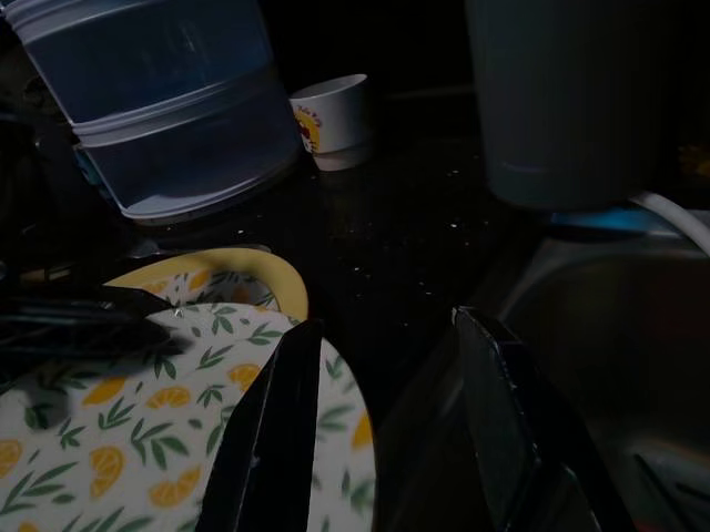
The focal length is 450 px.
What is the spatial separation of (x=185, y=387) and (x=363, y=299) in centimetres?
11.1

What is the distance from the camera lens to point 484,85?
293mm

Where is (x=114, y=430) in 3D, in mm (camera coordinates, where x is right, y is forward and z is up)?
(-107, 200, -77)

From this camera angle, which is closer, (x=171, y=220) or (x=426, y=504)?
(x=426, y=504)

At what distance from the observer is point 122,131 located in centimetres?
43.7

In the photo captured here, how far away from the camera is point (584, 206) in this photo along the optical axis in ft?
0.951

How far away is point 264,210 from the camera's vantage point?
443 millimetres

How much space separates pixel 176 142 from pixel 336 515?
0.424 m

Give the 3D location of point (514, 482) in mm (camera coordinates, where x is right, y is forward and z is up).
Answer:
(25, 69, -35)

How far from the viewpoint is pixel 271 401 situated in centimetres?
7.7

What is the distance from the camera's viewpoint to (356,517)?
13.4 centimetres

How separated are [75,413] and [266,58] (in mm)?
403

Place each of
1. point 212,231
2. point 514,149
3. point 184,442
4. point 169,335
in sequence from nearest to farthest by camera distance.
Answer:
point 184,442
point 169,335
point 514,149
point 212,231

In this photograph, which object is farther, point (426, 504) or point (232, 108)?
point (232, 108)

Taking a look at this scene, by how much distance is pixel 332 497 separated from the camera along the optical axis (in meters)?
0.141

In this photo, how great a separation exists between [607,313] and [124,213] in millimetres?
489

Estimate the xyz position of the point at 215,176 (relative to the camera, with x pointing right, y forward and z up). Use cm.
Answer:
(-15.2, 49.3, 9.1)

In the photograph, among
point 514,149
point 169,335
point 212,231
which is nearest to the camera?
point 169,335

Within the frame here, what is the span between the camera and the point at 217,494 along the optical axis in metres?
0.063

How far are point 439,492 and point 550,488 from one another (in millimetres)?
176

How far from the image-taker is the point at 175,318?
0.788ft

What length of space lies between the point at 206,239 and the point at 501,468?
38.1cm

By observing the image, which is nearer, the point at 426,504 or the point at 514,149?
the point at 426,504
